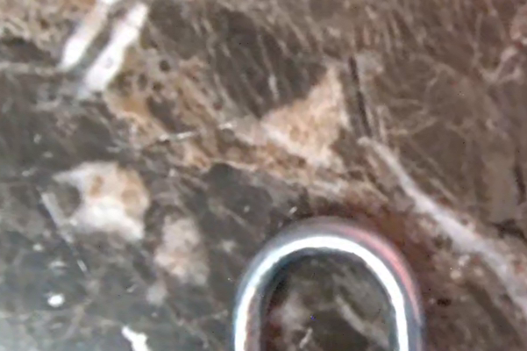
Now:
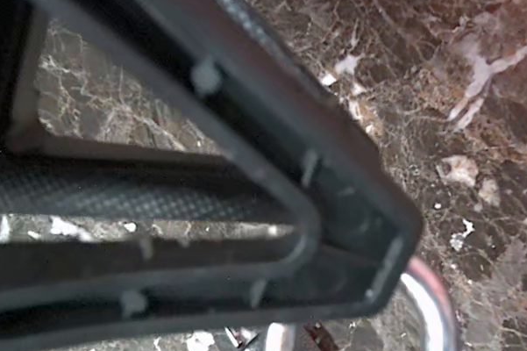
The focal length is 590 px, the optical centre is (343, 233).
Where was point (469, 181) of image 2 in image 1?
[129, 227]
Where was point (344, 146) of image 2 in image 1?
moved
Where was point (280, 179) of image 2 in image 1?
moved
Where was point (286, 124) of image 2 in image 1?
moved
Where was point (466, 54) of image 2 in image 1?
out of view
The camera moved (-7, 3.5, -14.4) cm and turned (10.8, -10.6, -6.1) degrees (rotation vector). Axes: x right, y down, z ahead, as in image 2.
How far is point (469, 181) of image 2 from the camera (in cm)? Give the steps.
In image 1: (129, 227)
Lens distortion: small
Corrected for the turn = (129, 227) rotated by (-10.8, 10.6, 6.1) degrees = (240, 321)
Parallax in x = 240 - 469 = -229 px
Pixels from centre = 240 - 343 = -103 px
Depth = (focal length * move right - pixels from centre * move ahead) / parallax = (590 * (-7) - (-103) * (-14.4)) / (-229) = (-4130 - 1483.2) / (-229) = -5613.2 / (-229) = 24.5 cm
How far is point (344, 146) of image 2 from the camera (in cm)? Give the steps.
In image 1: it moved, so can't triangulate
Estimated depth ~ 6.5 cm
